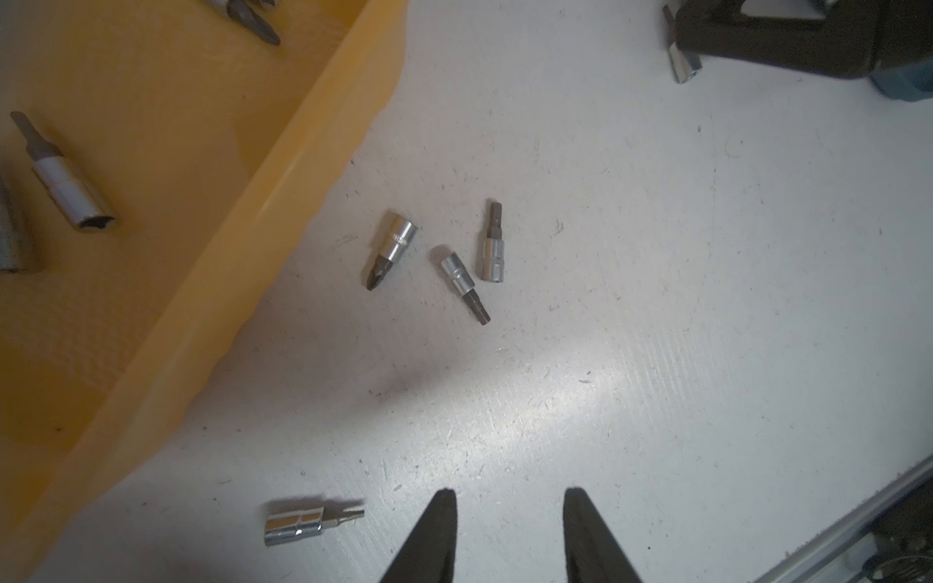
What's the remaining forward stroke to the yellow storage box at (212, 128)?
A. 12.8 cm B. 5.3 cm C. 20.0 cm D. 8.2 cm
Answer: D
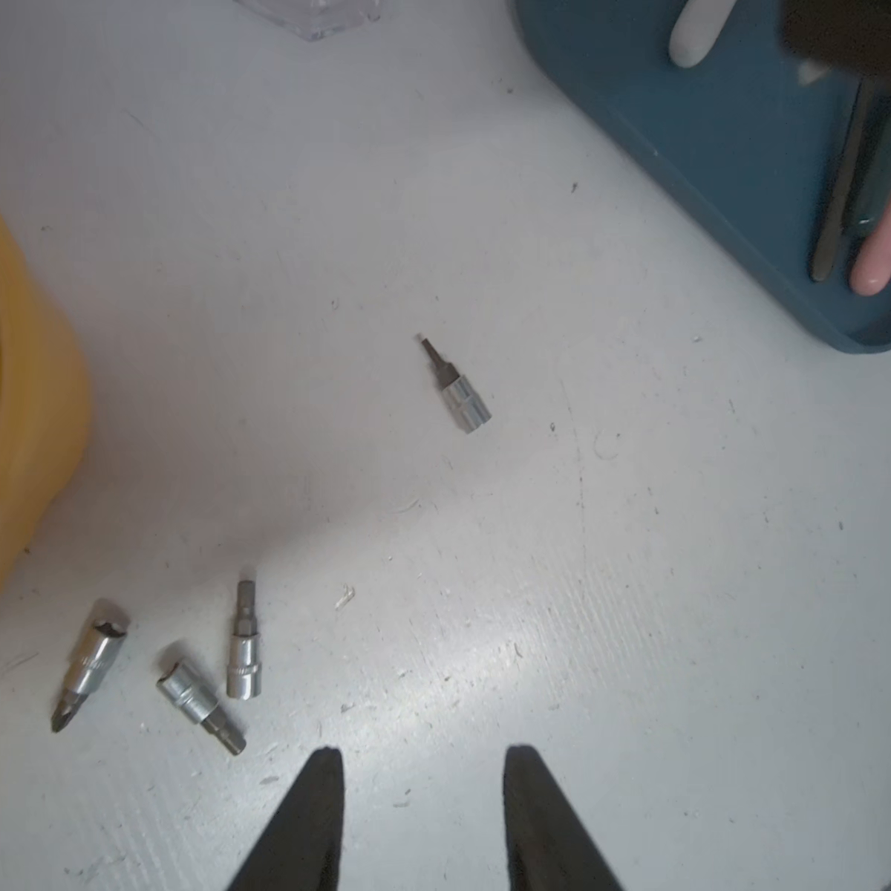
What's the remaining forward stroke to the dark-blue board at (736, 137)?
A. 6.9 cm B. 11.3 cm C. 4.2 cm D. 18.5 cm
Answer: D
